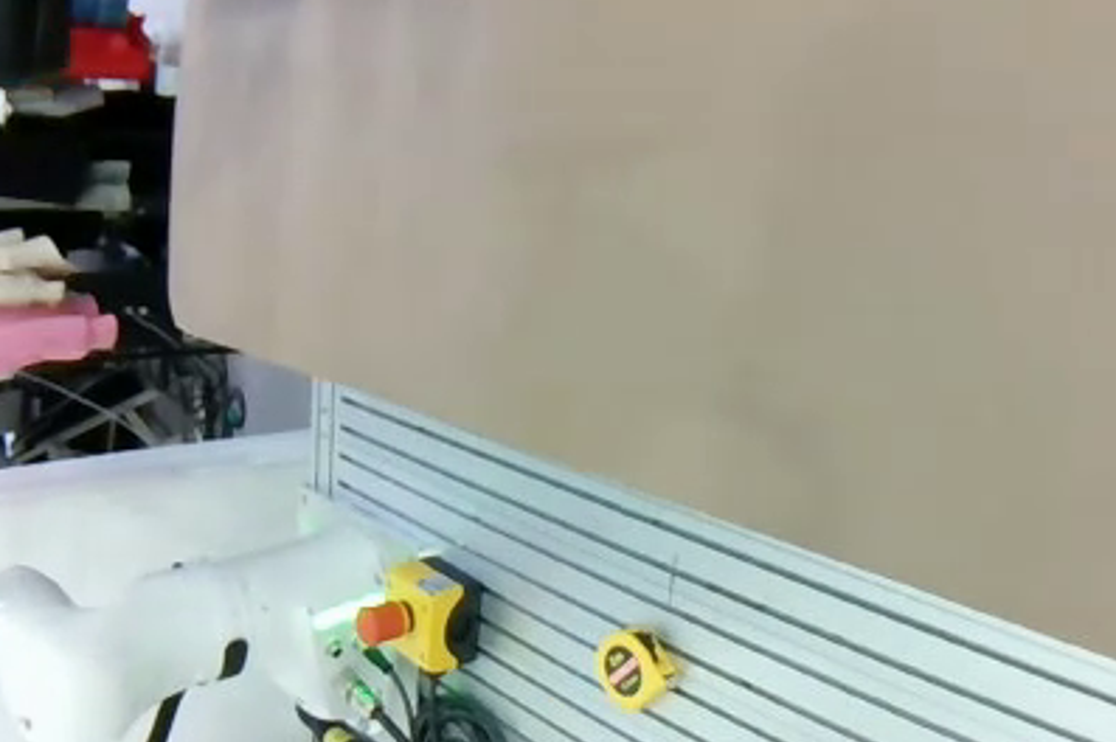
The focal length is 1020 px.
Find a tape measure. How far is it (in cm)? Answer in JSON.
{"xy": [639, 670], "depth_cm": 74.7}
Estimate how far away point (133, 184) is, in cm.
164.9
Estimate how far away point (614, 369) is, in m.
0.552
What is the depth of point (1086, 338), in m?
0.378
